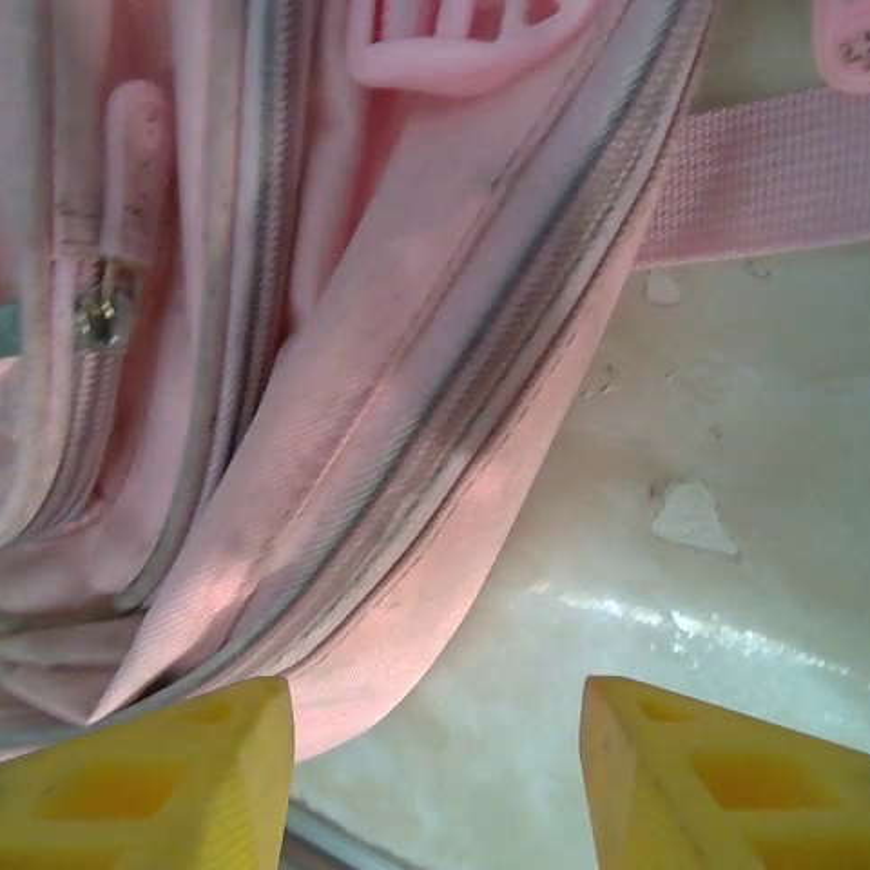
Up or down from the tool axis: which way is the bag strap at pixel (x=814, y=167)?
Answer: Up
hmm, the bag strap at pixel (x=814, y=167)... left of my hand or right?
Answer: Right
